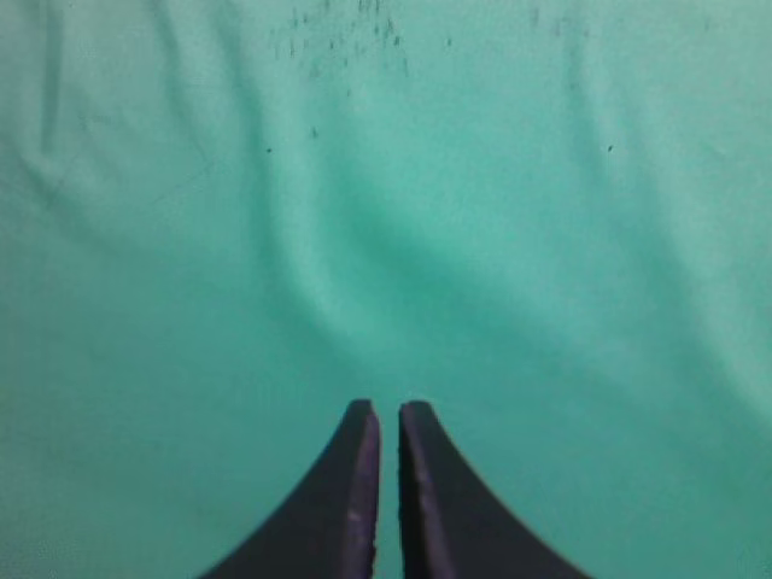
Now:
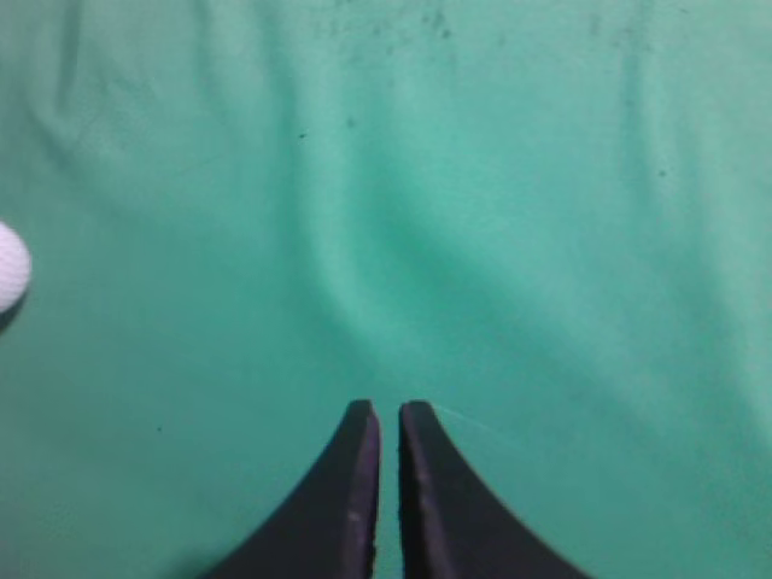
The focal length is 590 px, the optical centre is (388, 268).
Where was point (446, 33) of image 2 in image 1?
[397, 39]
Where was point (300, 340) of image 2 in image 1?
[284, 343]
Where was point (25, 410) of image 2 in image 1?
[32, 435]
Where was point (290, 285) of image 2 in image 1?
[269, 291]
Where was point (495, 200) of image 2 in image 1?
[455, 192]
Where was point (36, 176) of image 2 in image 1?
[28, 215]
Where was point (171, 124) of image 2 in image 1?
[148, 153]
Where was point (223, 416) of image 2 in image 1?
[217, 423]
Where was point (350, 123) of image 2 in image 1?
[313, 134]
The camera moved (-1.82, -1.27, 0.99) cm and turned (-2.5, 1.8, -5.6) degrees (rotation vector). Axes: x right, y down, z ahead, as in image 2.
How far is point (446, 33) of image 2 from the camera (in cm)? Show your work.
Match in image 1: (397, 39)
Lens distortion: small
Corrected for the turn = (397, 39) rotated by (2.5, -1.8, 5.6) degrees = (402, 10)
Shift in x = 402 - 446 = -44 px
Pixels from centre = 402 - 388 = 14 px
Depth = (focal length * move right - pixels from centre * move ahead) / shift = (590 * (-1.82) - 14 * 0.99) / (-44) = (-1073.8 - 13.86) / (-44) = -1087.66 / (-44) = 24.7 cm
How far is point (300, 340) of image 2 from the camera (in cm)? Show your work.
Match in image 1: (284, 343)
Lens distortion: small
Corrected for the turn = (284, 343) rotated by (2.5, -1.8, 5.6) degrees = (260, 306)
Shift in x = 260 - 300 = -40 px
Pixels from centre = 260 - 388 = -128 px
Depth = (focal length * move right - pixels from centre * move ahead) / shift = (590 * (-1.82) - (-128) * 0.99) / (-40) = (-1073.8 - (-126.72)) / (-40) = -947.08 / (-40) = 23.7 cm
